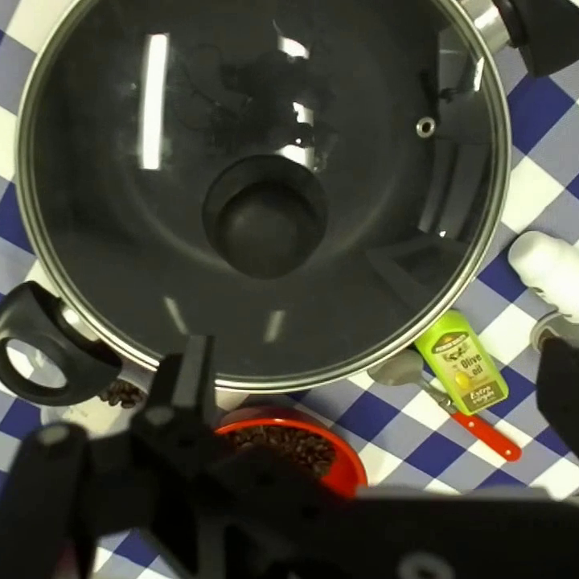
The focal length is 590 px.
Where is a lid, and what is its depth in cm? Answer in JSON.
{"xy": [264, 137], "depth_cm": 38.6}
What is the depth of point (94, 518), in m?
0.108
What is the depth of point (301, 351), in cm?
38.2
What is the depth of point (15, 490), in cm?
9.4
